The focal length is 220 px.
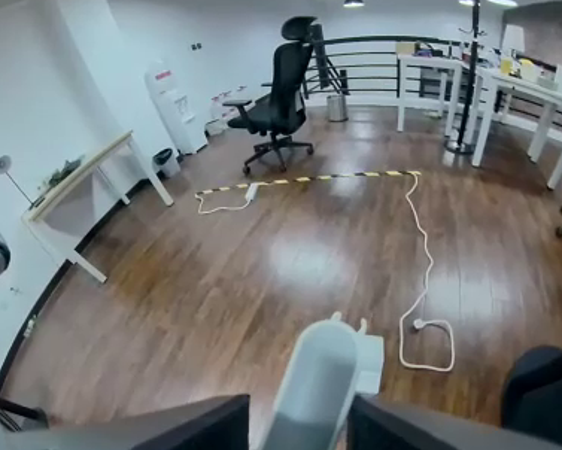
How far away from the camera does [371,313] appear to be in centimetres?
83.7

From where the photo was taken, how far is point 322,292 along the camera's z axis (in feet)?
3.190

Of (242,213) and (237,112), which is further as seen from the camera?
(237,112)

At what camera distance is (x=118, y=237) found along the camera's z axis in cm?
193.5

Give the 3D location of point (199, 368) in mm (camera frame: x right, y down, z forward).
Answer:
(-383, 615, 835)

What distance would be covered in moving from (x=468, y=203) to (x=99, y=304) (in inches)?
102.91

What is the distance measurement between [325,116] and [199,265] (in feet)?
7.820

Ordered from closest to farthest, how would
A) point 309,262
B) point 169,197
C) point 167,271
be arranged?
point 309,262 → point 167,271 → point 169,197

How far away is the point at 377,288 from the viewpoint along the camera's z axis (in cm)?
91.8

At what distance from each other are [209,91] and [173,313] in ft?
11.016

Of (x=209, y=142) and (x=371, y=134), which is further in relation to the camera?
(x=209, y=142)

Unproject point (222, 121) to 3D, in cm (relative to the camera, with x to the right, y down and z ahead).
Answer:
(-83.0, -150.3, 323.0)

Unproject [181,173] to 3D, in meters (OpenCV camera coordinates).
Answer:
(-1.126, -0.613, 2.540)

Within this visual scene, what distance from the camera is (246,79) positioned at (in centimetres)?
388.7

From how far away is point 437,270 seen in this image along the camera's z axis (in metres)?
0.903

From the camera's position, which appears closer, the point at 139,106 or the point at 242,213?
the point at 242,213

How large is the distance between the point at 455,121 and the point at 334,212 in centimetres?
216.6

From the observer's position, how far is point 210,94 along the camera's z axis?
3.326 m

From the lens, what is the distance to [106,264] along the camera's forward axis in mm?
1675

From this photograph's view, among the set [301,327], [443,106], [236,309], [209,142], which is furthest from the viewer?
[209,142]

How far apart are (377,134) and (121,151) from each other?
2.740m

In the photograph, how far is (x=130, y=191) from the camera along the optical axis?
2.526 meters

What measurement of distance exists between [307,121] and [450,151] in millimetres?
1662
